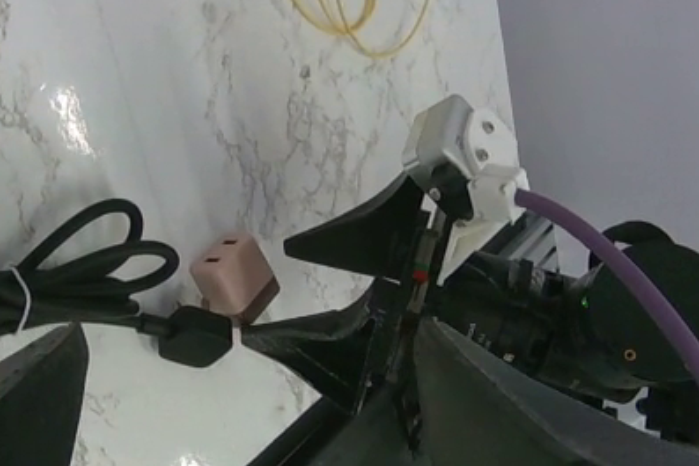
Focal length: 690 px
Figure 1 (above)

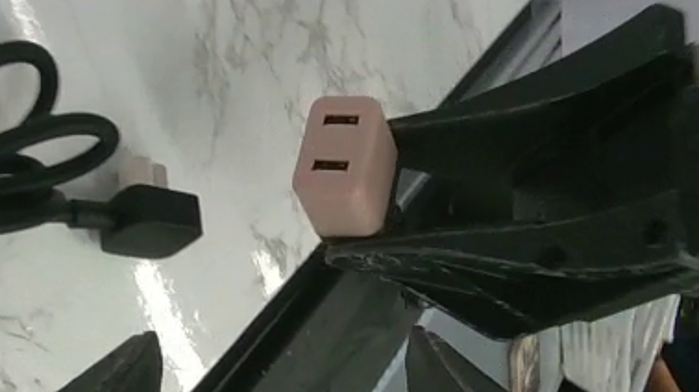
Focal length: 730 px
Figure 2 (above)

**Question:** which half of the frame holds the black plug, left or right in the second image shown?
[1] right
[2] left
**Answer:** [2]

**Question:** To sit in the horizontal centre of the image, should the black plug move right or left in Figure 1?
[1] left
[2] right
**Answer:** [2]

